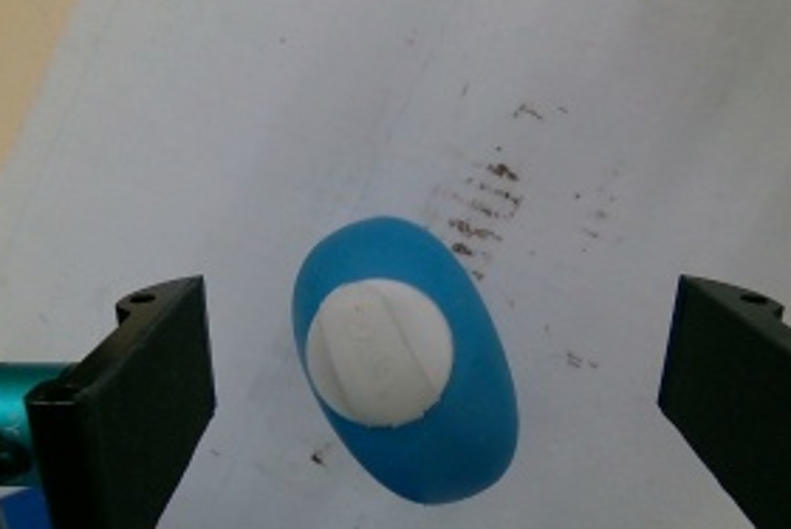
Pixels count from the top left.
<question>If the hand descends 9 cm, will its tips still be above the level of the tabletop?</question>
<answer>Yes.</answer>
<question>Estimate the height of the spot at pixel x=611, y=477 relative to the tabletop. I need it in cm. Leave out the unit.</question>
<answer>0.0</answer>
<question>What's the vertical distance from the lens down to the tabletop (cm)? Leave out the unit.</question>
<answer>32.5</answer>
